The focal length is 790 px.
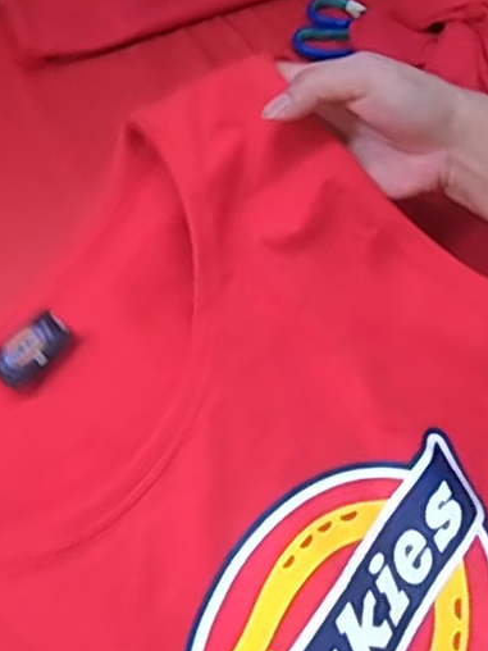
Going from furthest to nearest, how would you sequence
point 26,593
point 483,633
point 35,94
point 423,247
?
1. point 35,94
2. point 423,247
3. point 483,633
4. point 26,593

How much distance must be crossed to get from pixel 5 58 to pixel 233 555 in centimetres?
43.3

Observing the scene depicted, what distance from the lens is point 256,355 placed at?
1.343 feet

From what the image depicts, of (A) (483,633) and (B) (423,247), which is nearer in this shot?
(A) (483,633)

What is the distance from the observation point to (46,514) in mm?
362

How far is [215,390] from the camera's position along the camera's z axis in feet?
1.309

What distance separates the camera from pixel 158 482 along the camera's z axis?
379 mm

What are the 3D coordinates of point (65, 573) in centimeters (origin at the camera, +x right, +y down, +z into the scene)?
(-7.7, 10.7, 35.3)

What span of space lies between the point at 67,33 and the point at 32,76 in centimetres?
4.4

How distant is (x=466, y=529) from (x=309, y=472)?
0.276 feet

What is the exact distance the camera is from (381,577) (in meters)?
0.393

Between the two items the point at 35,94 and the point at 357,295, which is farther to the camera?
the point at 35,94

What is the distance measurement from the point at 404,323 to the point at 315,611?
0.496 ft

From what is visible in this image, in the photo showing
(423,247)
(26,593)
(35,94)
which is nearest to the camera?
(26,593)

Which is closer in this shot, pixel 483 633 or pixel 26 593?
pixel 26 593

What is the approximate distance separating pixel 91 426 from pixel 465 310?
0.669 feet

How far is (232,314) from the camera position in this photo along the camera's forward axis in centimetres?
41.0

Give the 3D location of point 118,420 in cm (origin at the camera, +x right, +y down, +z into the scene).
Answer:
(-6.0, 4.5, 38.6)

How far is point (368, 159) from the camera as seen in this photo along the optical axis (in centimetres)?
43.4

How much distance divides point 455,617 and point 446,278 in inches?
6.65

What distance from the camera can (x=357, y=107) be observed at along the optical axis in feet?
1.307

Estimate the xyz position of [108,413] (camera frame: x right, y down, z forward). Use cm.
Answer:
(-6.5, 4.2, 38.7)

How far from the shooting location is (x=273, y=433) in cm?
40.2
